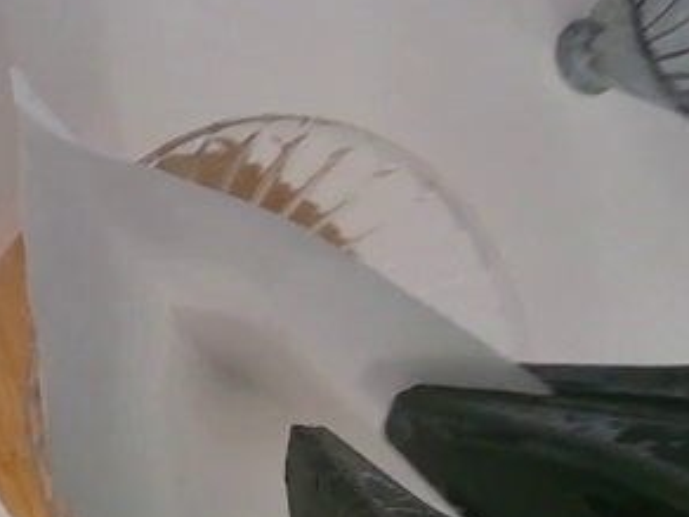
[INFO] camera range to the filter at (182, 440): 0.16 meters
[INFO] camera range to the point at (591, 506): 0.13 meters
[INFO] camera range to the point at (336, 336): 0.16 meters
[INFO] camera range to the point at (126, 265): 0.15 meters
